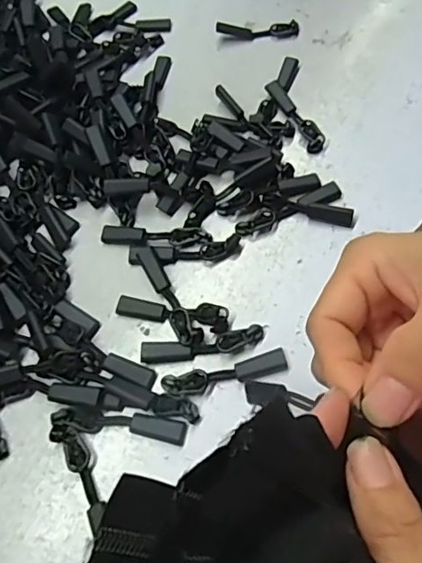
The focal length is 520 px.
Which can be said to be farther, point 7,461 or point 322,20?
point 322,20

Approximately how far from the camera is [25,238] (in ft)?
0.95

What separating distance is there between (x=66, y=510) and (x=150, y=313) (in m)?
0.09

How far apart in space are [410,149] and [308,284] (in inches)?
3.95

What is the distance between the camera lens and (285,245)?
26.8 centimetres

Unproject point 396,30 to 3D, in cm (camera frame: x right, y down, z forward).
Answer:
(12.2, -16.5, 30.8)

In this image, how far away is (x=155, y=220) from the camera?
285 mm

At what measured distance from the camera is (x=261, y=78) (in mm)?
303

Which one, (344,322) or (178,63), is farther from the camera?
(178,63)

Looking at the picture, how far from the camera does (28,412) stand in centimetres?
25.9

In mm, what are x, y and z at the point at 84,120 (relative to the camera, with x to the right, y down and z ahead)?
(-72, -93, 293)

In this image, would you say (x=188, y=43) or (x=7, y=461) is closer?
(x=7, y=461)

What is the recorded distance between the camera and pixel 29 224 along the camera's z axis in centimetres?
28.8

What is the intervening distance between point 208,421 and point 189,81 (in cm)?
20.1

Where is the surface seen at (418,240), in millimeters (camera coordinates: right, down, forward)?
(84, -17, 204)

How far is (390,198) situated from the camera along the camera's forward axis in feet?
0.88

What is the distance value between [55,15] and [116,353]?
0.804 ft

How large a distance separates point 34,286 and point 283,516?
178 mm

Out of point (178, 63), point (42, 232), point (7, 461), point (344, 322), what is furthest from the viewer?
point (178, 63)

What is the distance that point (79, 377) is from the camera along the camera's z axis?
25.6 cm

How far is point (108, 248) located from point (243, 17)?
18.2 cm

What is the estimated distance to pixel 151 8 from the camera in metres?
0.34

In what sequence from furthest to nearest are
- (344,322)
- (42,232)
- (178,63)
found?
1. (178,63)
2. (42,232)
3. (344,322)
